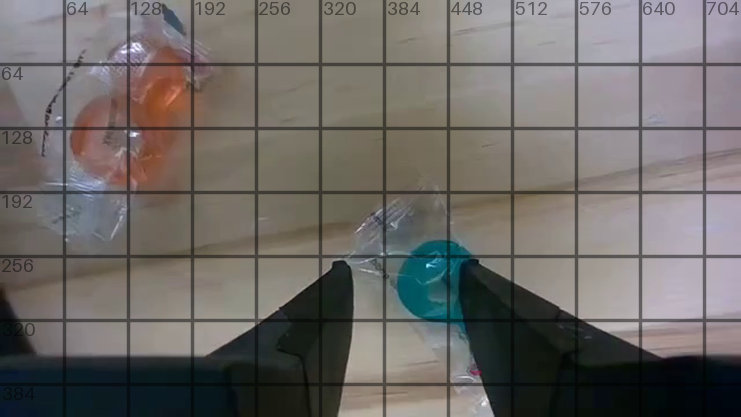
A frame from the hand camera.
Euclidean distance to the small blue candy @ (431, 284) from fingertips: 0.3 inches
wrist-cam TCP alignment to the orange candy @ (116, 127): left 3.4 inches and up 1.6 inches
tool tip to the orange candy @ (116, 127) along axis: 0.6 inches
